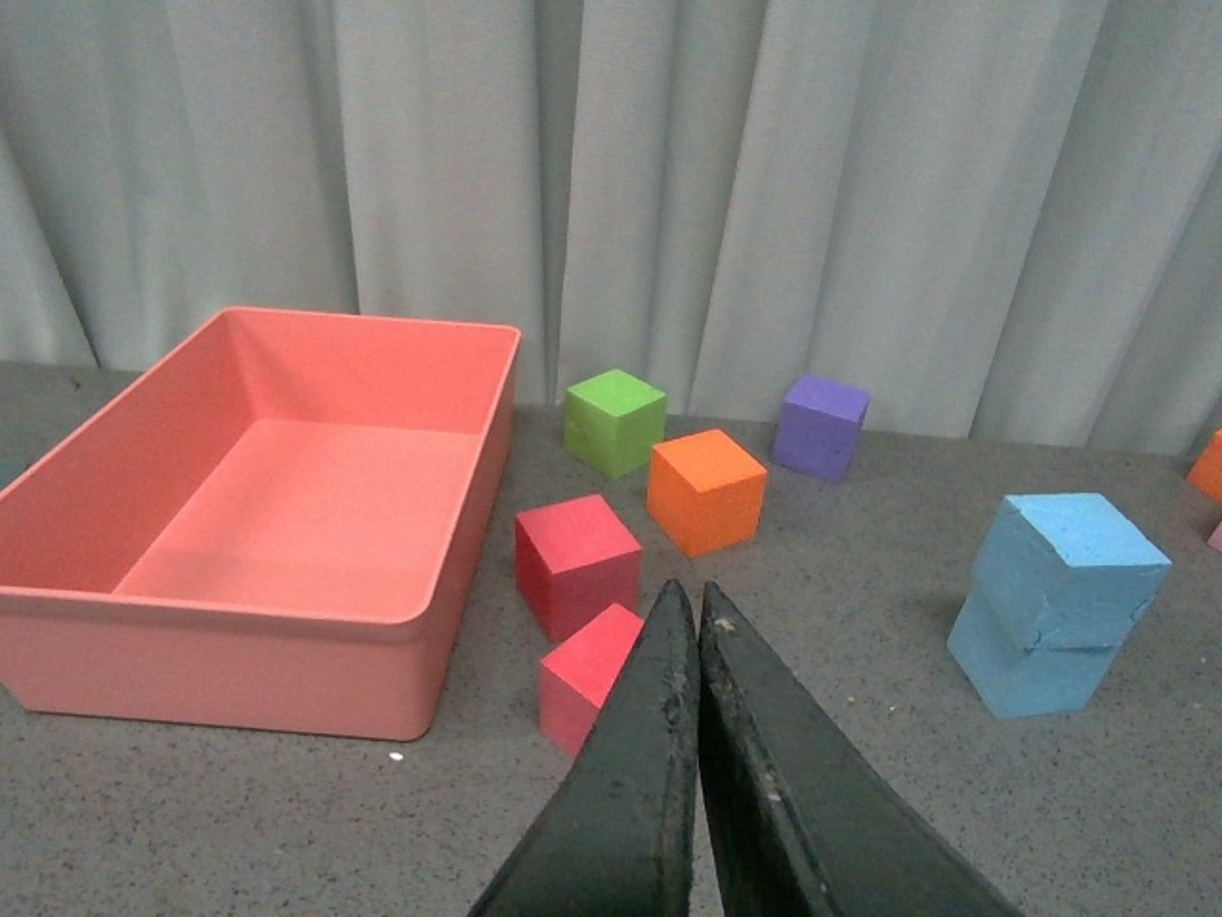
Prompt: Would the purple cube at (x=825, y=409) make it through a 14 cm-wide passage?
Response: yes

